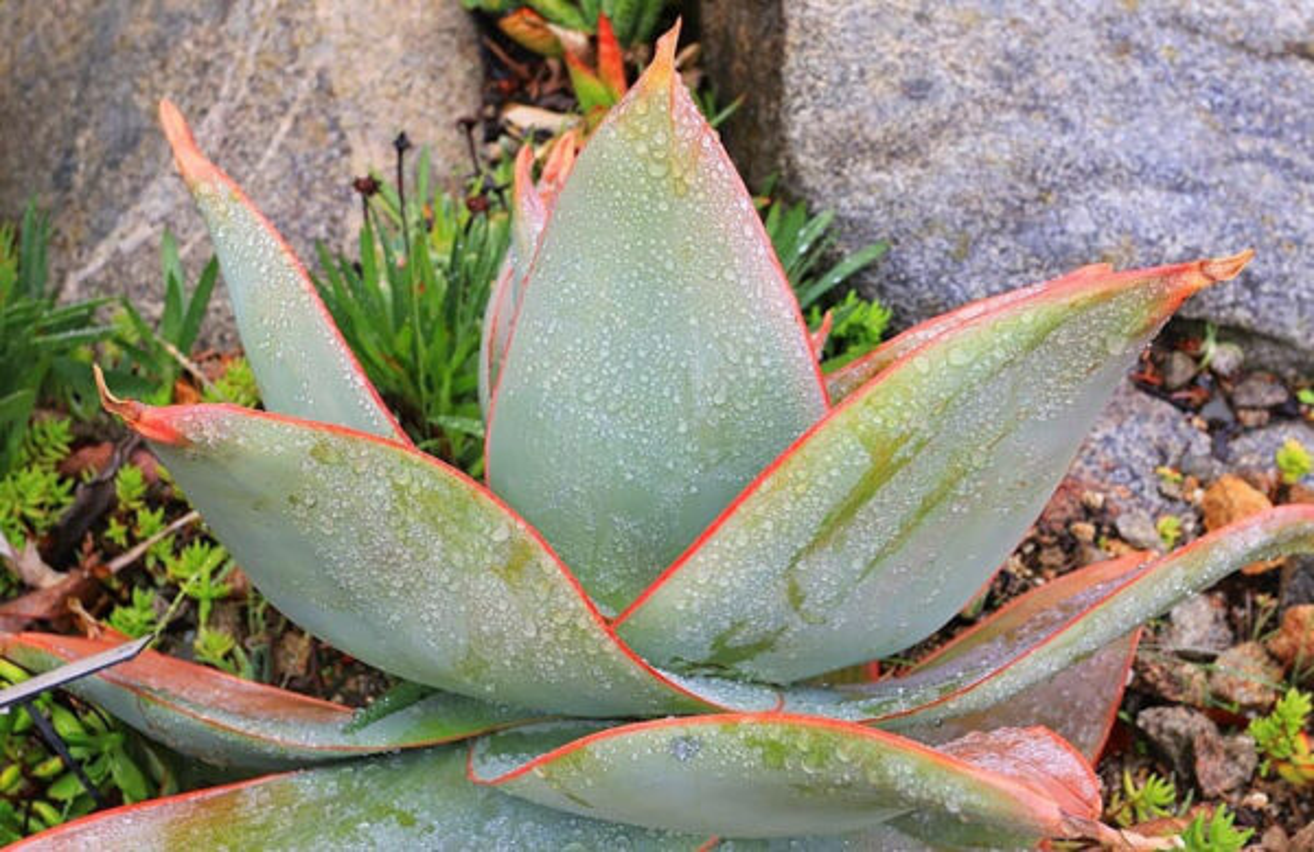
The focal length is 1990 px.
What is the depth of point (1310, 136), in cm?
108.6
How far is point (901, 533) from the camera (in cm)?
62.8
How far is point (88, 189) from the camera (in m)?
1.163
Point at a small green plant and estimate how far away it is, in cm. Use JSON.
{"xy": [421, 307], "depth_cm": 96.6}
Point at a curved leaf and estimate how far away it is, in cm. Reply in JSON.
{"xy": [408, 563], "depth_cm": 62.0}
